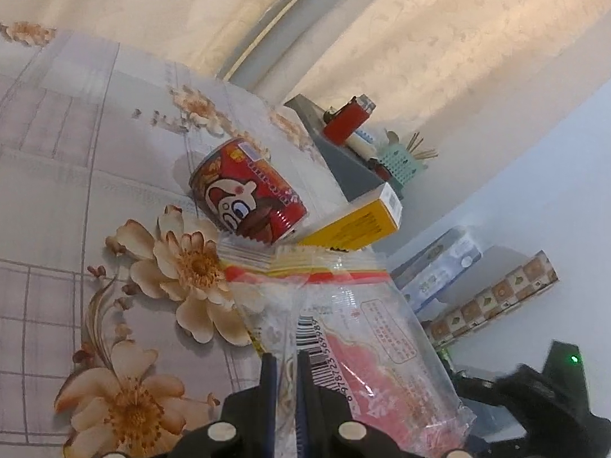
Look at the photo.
Measured across, the red cartoon can comes to 92 mm.
The camera's distance to the yellow box comes out to 258 mm.
The distance from the camera to the red cartoon can is 270 mm.
